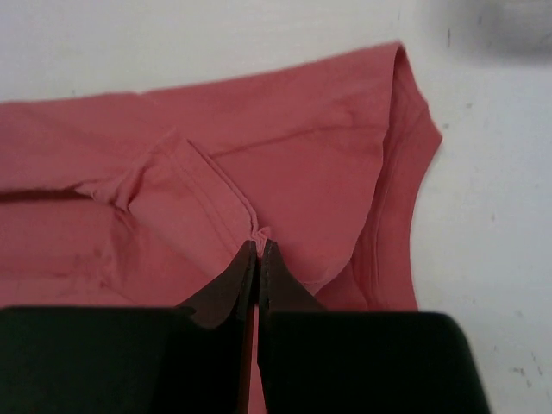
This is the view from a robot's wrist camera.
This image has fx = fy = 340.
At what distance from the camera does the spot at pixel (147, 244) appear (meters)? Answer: 0.280 meters
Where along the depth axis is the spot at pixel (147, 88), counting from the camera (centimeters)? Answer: 29.8 centimeters
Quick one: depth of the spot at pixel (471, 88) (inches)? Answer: 9.7 inches
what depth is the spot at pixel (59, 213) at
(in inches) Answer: 11.9 inches
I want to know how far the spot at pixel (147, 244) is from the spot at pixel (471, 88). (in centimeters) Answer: 27.9 centimeters
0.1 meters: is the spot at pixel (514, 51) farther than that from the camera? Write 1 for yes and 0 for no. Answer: 1
